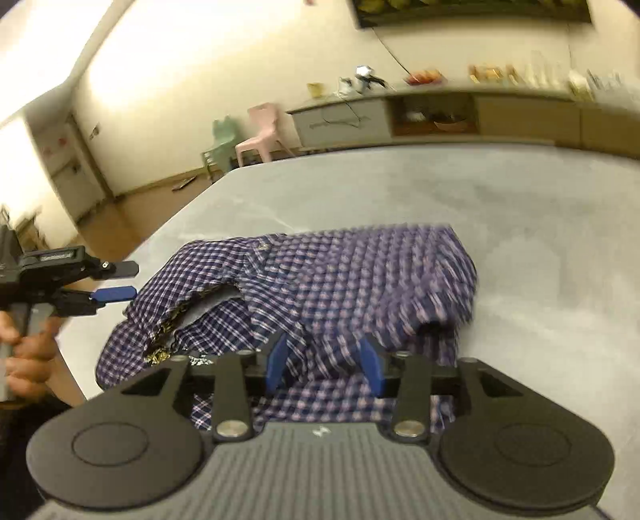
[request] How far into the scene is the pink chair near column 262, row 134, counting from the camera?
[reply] 214.7 cm
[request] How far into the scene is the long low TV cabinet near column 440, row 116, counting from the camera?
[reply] 146.2 cm
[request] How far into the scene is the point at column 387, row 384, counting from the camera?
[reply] 8.6 cm
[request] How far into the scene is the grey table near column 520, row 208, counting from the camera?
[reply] 36.4 cm
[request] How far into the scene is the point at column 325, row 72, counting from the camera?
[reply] 169.3 cm
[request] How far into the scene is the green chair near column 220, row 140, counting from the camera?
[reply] 237.7 cm
